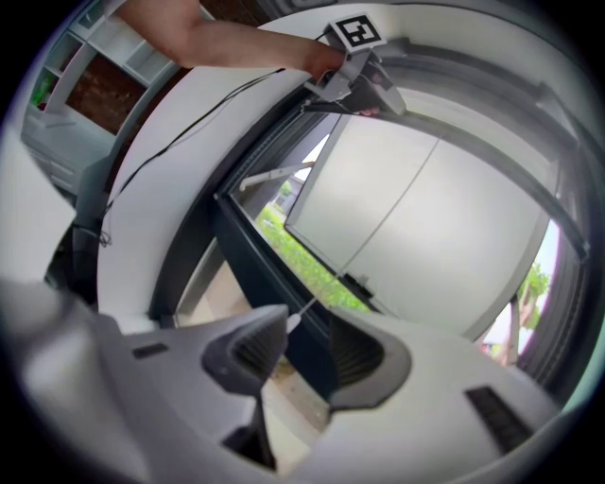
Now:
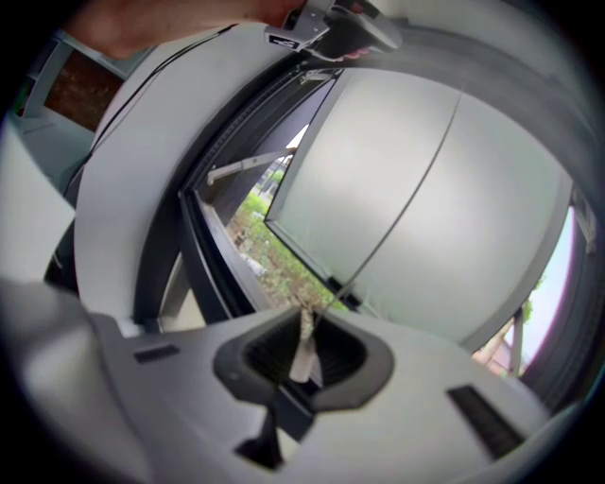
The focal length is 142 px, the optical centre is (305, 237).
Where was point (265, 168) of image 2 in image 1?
[284, 180]
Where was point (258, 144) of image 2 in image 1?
[283, 157]
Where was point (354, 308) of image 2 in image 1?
[367, 300]
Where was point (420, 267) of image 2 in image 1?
[421, 262]
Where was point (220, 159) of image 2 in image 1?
[253, 169]
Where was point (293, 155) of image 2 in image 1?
[312, 168]
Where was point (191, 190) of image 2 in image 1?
[227, 194]
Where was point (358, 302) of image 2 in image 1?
[371, 295]
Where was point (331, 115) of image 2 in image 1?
[343, 134]
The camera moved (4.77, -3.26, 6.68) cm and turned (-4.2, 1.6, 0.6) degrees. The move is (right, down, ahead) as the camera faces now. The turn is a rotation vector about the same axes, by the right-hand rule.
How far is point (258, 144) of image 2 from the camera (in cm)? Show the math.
In image 1: (283, 157)
Lens distortion: too large to triangulate
Depth by eye ≈ 38.8 cm
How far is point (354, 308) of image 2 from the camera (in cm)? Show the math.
In image 1: (367, 300)
Lens distortion: too large to triangulate
Depth by eye ≈ 35.7 cm
